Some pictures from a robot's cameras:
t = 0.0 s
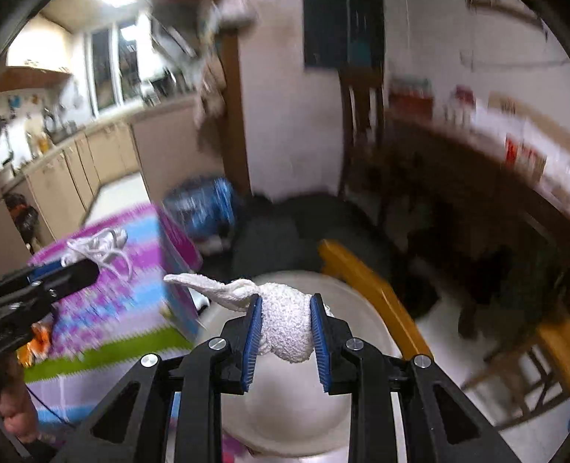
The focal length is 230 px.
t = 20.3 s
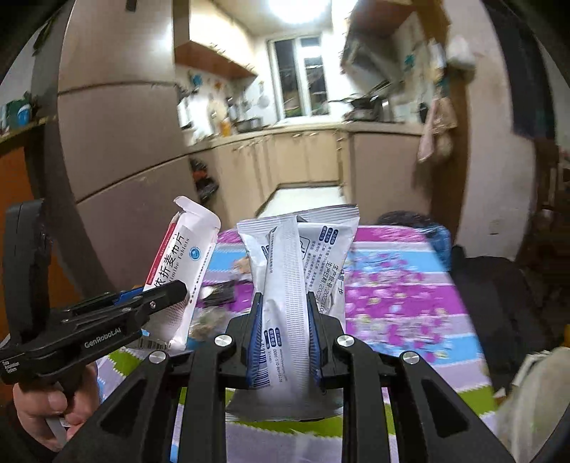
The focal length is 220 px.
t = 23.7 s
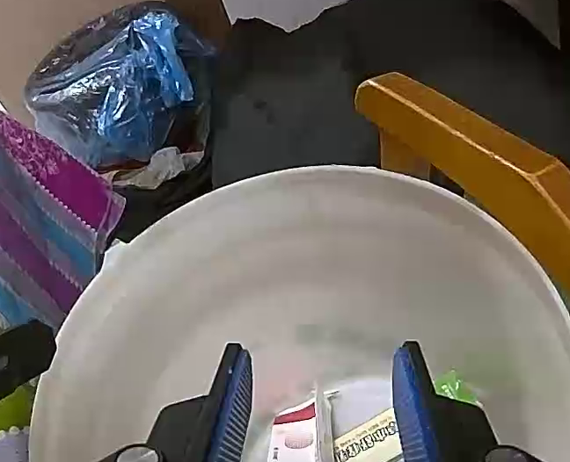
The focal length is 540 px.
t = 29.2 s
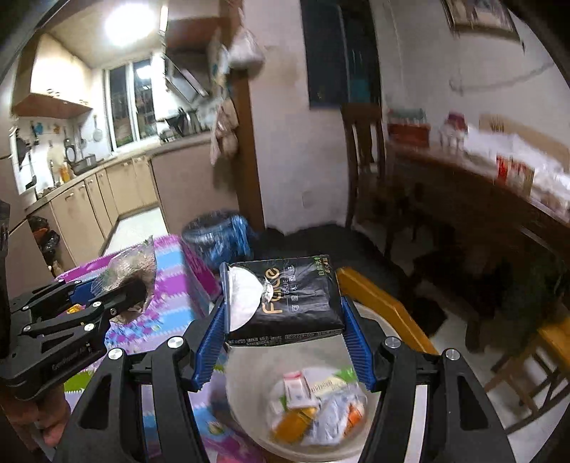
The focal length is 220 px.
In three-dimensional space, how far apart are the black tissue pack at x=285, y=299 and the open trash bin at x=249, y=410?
Taking depth into account, the black tissue pack at x=285, y=299 and the open trash bin at x=249, y=410 are 0.321m apart.

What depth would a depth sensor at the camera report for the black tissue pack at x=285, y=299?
From the viewpoint of this photo, the black tissue pack at x=285, y=299 is 0.108m away.

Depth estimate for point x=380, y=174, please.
The distance between the camera and point x=380, y=174 comes out to 1.427m.

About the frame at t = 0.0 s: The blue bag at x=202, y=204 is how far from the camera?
The estimated depth of the blue bag at x=202, y=204 from the camera is 0.974m.

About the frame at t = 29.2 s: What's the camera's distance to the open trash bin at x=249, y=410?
The photo places the open trash bin at x=249, y=410 at a depth of 0.291m.

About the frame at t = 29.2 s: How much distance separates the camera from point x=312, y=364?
Along the camera's viewing axis, point x=312, y=364 is 0.410m out.

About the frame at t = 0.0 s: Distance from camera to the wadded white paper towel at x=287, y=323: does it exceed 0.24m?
no

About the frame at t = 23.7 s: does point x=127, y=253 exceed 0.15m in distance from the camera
yes

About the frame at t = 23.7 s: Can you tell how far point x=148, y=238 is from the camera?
Point x=148, y=238 is at a depth of 0.276m.

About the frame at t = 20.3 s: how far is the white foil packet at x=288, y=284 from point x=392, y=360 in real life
The direct distance between point x=392, y=360 and the white foil packet at x=288, y=284 works out to 0.064m.

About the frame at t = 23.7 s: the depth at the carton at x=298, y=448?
Looking through the camera, the carton at x=298, y=448 is about 0.341m away.

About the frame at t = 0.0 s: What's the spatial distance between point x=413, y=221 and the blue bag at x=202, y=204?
Taking depth into account, point x=413, y=221 and the blue bag at x=202, y=204 are 1.234m apart.

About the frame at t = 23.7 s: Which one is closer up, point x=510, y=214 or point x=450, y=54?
Between point x=510, y=214 and point x=450, y=54, the one closer to the camera is point x=510, y=214.

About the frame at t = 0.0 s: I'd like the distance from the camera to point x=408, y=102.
The z-distance from the camera to point x=408, y=102 is 1.123m.

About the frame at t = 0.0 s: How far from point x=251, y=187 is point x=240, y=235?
The estimated distance from point x=251, y=187 to point x=240, y=235 is 0.364m.

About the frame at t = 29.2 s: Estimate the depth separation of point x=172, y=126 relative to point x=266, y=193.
Relative to the camera, point x=172, y=126 is deeper than point x=266, y=193 by 0.234m.

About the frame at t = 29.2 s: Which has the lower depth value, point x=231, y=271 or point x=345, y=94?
Of point x=345, y=94 and point x=231, y=271, the one nearer the lens is point x=231, y=271.

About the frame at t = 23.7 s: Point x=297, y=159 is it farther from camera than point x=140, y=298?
yes

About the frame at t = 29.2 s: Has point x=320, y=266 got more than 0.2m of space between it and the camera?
no

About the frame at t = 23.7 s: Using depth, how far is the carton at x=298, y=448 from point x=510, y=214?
The carton at x=298, y=448 and point x=510, y=214 are 0.207m apart.

